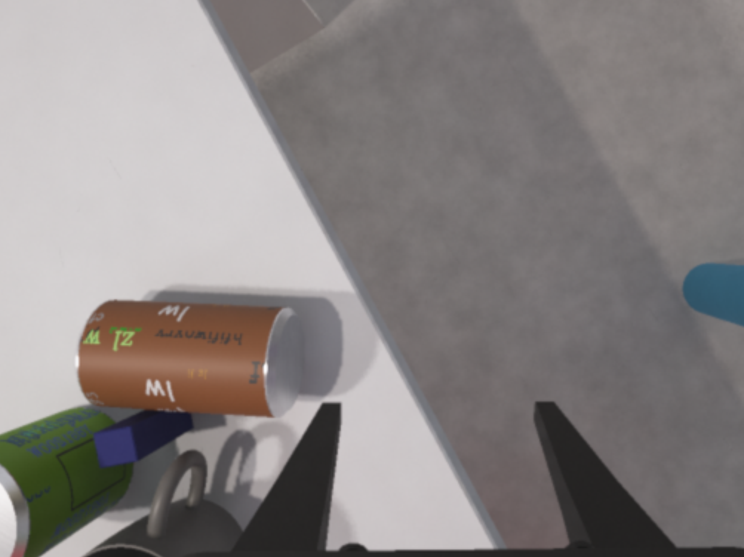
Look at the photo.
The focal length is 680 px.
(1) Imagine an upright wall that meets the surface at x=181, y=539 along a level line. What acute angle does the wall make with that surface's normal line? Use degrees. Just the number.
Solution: 88
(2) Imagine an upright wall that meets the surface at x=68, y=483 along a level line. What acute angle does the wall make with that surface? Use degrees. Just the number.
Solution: 0
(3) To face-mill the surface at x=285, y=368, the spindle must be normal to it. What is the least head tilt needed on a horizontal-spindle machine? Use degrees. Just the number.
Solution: 0
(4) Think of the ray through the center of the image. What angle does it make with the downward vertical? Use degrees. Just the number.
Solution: 11
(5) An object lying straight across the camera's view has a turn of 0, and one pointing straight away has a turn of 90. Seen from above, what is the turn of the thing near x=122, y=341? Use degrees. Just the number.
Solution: 2
